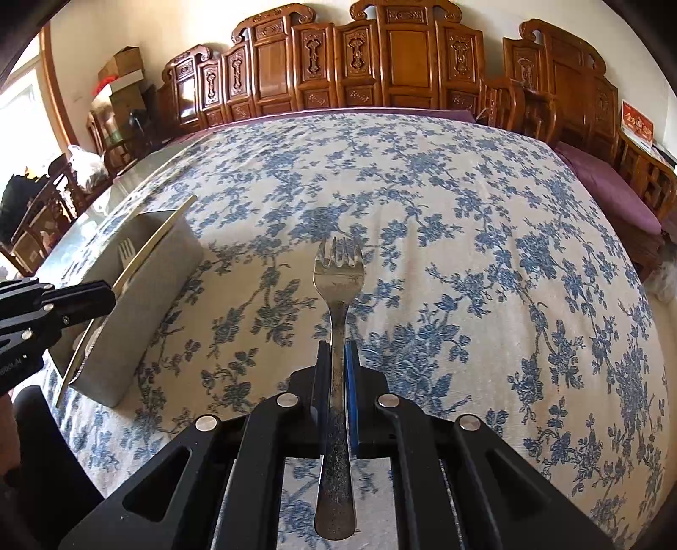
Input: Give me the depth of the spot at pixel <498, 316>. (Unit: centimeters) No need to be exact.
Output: Approximately 17 centimeters.
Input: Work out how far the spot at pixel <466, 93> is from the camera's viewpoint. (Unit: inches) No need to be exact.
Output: The camera is 32 inches from the spot at pixel <466, 93>.
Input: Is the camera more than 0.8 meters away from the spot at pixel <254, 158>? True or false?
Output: false
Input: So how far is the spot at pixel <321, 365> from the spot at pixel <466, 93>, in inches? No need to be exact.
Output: Looks like 51 inches.
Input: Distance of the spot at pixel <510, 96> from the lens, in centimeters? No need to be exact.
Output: Around 46 centimeters.
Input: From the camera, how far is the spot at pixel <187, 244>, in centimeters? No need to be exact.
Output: That's 23 centimeters.
